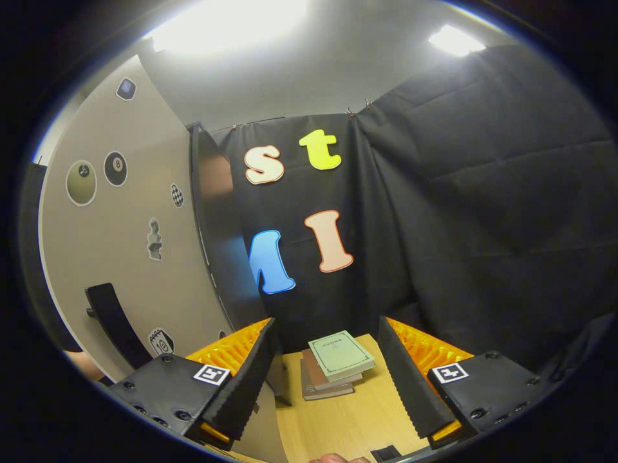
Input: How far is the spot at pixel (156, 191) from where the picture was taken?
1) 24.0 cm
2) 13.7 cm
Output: 1
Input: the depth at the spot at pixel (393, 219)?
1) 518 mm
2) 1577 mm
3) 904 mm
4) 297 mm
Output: 3
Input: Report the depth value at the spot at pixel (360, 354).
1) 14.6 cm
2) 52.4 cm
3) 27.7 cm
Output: 2
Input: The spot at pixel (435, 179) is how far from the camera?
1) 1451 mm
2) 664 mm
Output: 2
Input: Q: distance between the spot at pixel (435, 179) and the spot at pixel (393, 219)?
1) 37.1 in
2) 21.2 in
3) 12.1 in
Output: 3
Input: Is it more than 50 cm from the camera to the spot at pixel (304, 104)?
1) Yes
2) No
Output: 1
